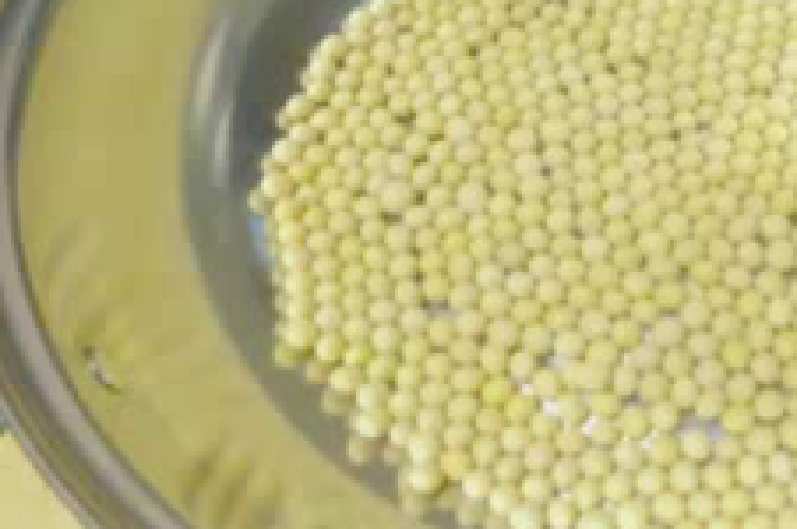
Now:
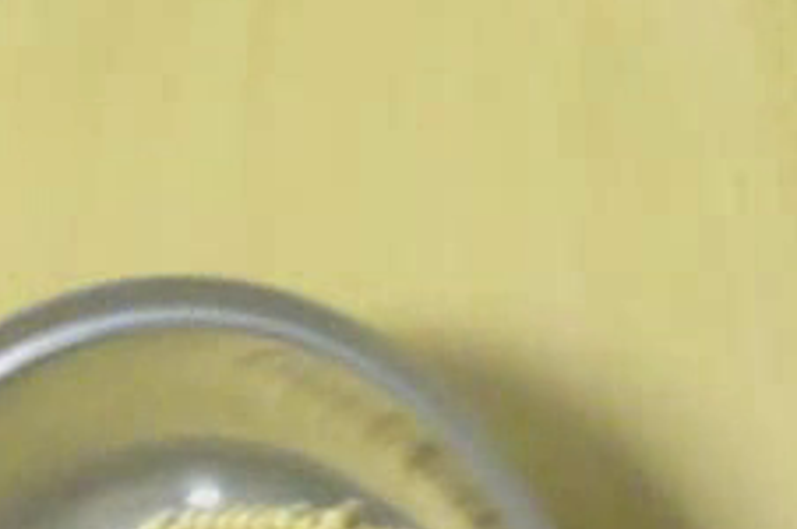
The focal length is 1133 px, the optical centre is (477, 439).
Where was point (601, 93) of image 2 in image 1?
out of view
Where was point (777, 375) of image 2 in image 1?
out of view
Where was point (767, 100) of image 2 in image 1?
out of view
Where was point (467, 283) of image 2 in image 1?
out of view
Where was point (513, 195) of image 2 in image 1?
out of view
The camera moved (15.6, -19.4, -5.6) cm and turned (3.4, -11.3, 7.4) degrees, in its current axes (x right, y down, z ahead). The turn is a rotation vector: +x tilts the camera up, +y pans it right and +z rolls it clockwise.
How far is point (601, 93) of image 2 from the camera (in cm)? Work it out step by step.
In image 1: out of view, so can't triangulate
Depth by eye ≈ 34.8 cm
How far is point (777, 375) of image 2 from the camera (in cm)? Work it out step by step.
In image 1: out of view, so can't triangulate
Depth by eye ≈ 29.0 cm
